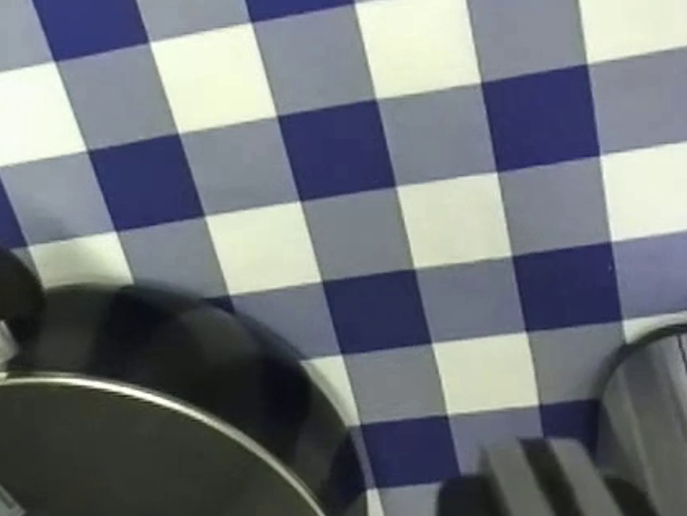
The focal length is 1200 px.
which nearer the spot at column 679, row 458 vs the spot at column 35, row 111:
spot at column 679, row 458
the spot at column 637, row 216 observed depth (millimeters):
528
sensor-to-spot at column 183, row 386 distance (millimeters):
479
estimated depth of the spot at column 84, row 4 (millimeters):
513
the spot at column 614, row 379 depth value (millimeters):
537
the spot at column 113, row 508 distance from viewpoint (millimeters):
499
